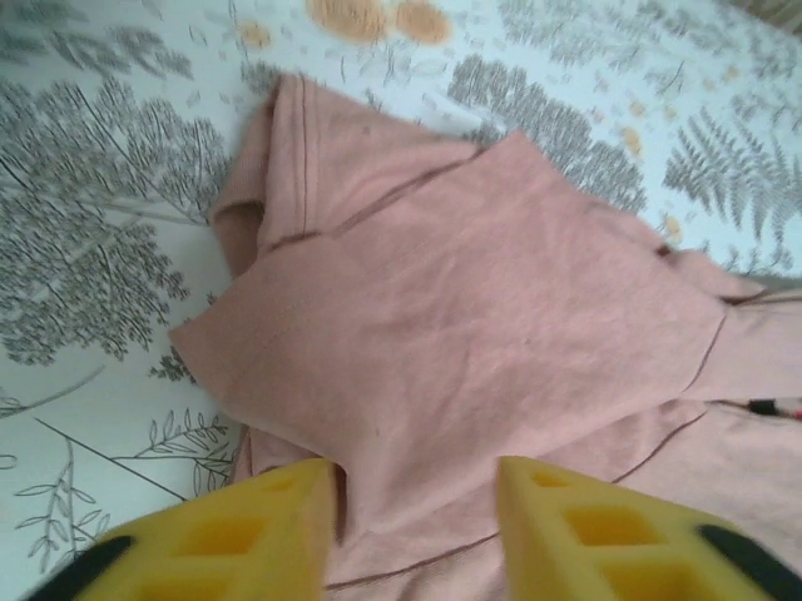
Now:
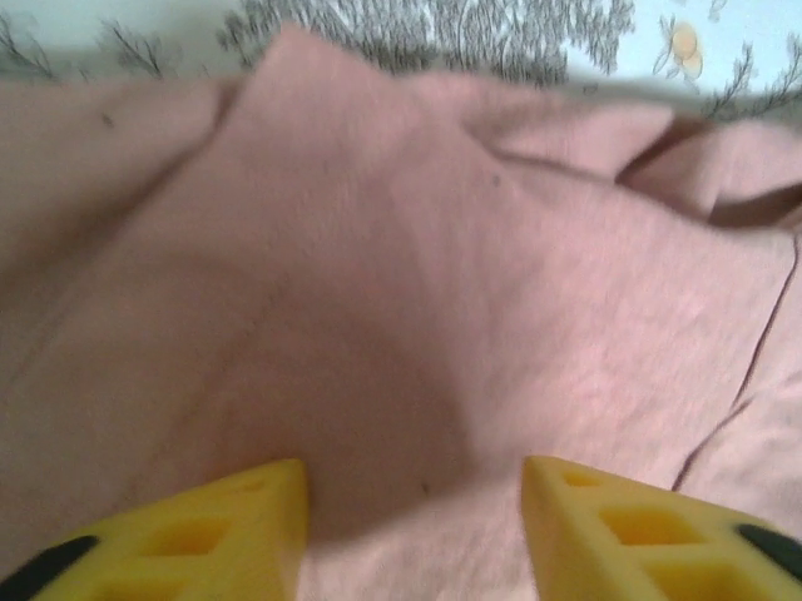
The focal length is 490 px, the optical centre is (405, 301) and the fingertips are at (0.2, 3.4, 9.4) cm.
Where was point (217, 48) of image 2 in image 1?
[463, 139]
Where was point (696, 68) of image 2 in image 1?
[678, 239]
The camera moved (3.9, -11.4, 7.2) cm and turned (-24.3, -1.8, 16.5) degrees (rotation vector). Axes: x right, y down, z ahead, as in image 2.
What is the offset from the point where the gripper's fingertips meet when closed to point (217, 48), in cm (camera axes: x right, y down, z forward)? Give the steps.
Same point in image 1: (463, 139)
Lens distortion: small
Corrected for the turn = (463, 139) rotated by (24.3, 1.8, -16.5) degrees = (399, -165)
Parallax in y = -165 - 48 = -213 px
Pixels from centre = -165 - 301 = -466 px
Depth = (focal length × move down - pixels from centre × move ahead) / parallax = (490 × (-11.4) - (-466) × 7.2) / (-213) = (-5586 - (-3355.2)) / (-213) = -2230.8 / (-213) = 10.5 cm
Right of the camera = (x - centre x) × depth / focal length = (217 - 405) × 10.5 / 490 = -4.0 cm
Down from the camera = (y - centre y) × depth / focal length = (48 - 301) × 10.5 / 490 = -5.4 cm
From the fingertips = (right, down, depth) - fingertips = (-4.0, -5.4, 10.5) - (0.2, 3.4, 9.4) = (-4.2, -8.8, 1.1) cm
Is that point where the fingertips would close? no
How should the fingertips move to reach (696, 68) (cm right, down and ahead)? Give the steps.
Same point in image 1: (678, 239)
Lens distortion: small
Corrected for the turn = (678, 239) rotated by (24.3, 1.8, -16.5) degrees = (688, -104)
Parallax in y = -104 - 68 = -172 px
Pixels from centre = -104 - 301 = -405 px
Depth = (focal length × move down - pixels from centre × move ahead) / parallax = (490 × (-11.4) - (-405) × 7.2) / (-172) = (-5586 - (-2916)) / (-172) = -2670 / (-172) = 15.5 cm
Right of the camera ≈ 9.3 cm
Down from the camera ≈ -7.5 cm
From the fingertips = (right, down, depth) - fingertips = (9.3, -7.5, 15.5) - (0.2, 3.4, 9.4) = (9.1, -10.9, 6.1) cm
Is that point where the fingertips would close? no
